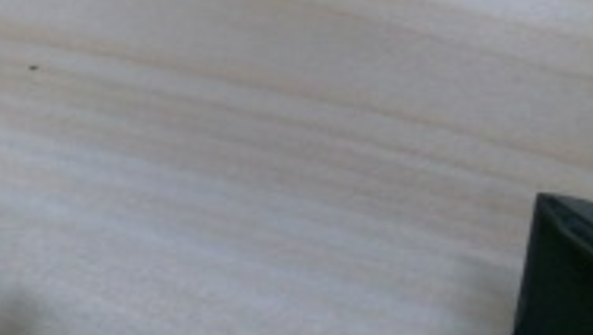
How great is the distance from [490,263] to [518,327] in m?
0.012

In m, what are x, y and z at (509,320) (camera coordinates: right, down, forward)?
(0.032, 0.024, 0.112)

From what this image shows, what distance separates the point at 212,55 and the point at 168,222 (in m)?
0.036

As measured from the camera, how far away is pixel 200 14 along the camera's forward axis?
0.135 metres

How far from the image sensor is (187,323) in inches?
4.12

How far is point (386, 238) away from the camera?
0.380 ft

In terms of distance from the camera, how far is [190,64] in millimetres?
129

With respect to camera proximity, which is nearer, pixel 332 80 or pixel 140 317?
pixel 140 317

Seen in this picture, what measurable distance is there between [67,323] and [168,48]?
2.20 inches

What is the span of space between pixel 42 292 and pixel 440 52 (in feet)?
0.280

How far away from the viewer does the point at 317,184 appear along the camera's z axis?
119 mm

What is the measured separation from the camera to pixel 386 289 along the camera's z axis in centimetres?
11.2

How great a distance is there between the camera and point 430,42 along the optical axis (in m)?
0.138

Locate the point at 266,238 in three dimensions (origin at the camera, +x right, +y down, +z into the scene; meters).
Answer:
(-0.005, 0.012, 0.113)

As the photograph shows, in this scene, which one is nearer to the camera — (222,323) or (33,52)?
(222,323)

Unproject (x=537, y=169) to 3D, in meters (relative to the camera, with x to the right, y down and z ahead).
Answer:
(0.041, 0.000, 0.126)

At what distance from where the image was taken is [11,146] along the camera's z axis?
4.56 inches

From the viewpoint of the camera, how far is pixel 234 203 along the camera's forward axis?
11.6 cm

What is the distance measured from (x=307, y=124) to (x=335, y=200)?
0.016 m

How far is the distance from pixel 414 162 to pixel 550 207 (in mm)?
37
